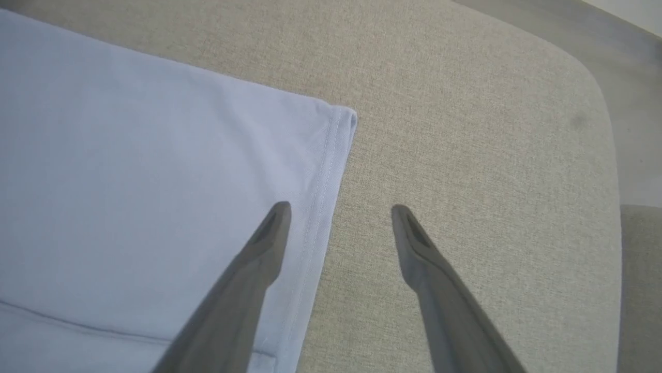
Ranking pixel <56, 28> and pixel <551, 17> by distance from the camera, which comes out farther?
Pixel <551, 17>
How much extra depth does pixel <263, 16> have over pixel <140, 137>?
0.045m
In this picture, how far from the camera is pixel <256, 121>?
0.197m
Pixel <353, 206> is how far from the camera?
0.193m
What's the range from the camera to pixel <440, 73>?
0.241m
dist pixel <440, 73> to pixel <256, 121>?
0.177m
